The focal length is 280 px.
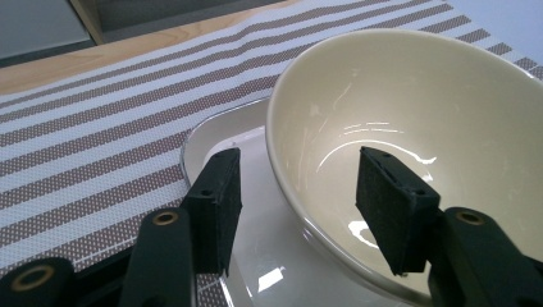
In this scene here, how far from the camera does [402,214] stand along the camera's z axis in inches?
2.85

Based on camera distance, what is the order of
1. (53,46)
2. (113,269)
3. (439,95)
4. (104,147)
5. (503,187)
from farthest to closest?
(53,46) > (104,147) > (439,95) > (503,187) > (113,269)

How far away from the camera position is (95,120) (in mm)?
186

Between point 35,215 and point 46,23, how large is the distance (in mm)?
1205

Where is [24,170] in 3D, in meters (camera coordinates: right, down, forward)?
(-0.147, 0.010, 0.164)

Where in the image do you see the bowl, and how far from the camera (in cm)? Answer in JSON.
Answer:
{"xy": [424, 134], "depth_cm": 14.5}

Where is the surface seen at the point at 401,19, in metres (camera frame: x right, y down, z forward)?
(0.121, -0.126, 0.259)

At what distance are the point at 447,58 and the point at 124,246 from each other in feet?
0.61

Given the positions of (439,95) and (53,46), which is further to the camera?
(53,46)

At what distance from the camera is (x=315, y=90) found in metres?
0.13

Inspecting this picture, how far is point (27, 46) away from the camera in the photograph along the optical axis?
3.385 ft

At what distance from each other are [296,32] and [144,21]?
1317mm

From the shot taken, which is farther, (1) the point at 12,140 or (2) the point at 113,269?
(1) the point at 12,140

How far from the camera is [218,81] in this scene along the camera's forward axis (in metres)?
0.21

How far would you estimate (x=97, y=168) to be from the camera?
166 millimetres

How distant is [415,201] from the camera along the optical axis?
0.223 feet

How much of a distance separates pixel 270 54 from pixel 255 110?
2.88 inches

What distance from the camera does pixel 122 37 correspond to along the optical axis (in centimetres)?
121.0
